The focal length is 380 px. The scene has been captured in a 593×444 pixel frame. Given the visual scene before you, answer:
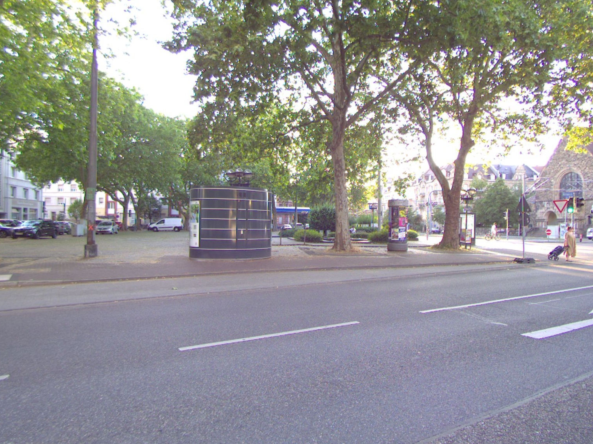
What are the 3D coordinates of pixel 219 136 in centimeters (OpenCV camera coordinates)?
(-444, -475, 2192)

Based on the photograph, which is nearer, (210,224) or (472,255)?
(210,224)

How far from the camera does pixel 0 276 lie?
9.81 metres

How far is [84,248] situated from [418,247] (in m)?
17.1

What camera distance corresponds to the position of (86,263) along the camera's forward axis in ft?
40.4

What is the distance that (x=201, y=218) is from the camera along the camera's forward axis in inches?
565

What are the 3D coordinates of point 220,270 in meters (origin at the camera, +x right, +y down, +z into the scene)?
(-2.53, 1.52, 12.63)

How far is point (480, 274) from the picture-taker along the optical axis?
12388 mm

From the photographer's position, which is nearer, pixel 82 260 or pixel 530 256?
pixel 82 260

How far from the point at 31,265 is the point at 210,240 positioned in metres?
5.68

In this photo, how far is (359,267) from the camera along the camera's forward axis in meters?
14.1

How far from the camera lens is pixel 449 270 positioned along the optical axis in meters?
13.6

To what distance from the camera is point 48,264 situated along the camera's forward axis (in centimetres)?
1196

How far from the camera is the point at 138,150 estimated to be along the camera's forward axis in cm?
3933

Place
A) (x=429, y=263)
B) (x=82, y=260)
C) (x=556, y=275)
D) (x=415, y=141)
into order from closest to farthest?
(x=556, y=275) < (x=82, y=260) < (x=429, y=263) < (x=415, y=141)

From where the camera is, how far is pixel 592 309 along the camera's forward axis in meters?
7.00

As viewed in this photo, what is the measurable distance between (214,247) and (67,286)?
564 cm

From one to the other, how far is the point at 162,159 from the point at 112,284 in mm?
35809

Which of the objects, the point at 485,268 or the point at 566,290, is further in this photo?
the point at 485,268

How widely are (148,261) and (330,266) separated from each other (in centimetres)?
657

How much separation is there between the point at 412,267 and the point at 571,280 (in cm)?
477

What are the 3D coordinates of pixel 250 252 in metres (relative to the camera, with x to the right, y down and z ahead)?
(-1.81, 1.17, 14.91)

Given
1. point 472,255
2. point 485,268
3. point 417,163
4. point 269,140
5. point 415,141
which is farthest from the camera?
point 417,163
